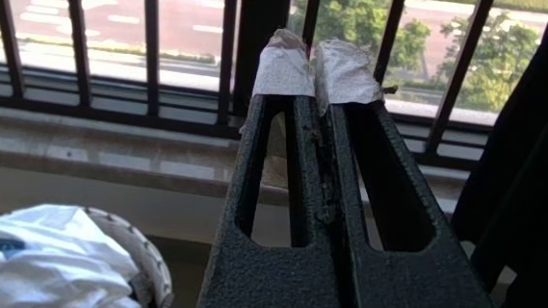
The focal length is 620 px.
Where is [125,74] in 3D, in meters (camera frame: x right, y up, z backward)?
(-0.277, 0.150, -1.161)

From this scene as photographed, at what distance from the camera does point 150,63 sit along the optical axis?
3.504ft

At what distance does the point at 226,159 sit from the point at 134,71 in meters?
0.236

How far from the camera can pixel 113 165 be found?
1.141 m

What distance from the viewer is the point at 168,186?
115.1 cm

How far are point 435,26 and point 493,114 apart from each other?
0.233 meters

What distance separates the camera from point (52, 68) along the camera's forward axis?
1.165m

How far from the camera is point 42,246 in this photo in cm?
82.1

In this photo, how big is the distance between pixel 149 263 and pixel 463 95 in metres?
0.602

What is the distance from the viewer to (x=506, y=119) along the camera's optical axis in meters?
0.638

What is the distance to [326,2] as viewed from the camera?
0.992 meters

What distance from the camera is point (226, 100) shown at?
113.8 centimetres

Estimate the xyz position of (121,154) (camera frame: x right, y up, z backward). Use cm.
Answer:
(-28.0, 0.2, -115.8)

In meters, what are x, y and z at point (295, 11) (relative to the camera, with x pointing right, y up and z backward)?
(0.035, 0.240, -1.032)

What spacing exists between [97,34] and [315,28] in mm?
385

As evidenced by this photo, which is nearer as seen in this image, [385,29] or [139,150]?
[385,29]

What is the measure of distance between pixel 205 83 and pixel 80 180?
0.296 m

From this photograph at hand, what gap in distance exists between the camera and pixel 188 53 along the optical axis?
44.17 inches

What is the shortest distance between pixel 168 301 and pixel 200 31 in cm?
45.6
